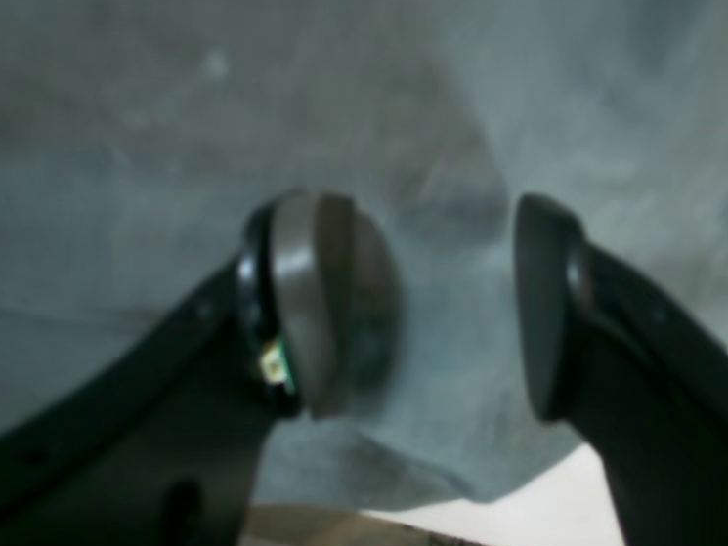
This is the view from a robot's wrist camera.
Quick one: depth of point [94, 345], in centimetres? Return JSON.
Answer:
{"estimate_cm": 13.1}
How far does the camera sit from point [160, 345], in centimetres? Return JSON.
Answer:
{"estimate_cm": 7.9}
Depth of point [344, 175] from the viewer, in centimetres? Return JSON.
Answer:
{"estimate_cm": 12.1}
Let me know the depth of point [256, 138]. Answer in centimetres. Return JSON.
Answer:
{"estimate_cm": 12.2}
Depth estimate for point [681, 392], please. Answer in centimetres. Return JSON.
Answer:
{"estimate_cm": 6.0}
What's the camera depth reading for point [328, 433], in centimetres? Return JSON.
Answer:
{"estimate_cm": 15.5}
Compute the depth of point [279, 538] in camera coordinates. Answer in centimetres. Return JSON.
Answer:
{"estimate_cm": 130.8}
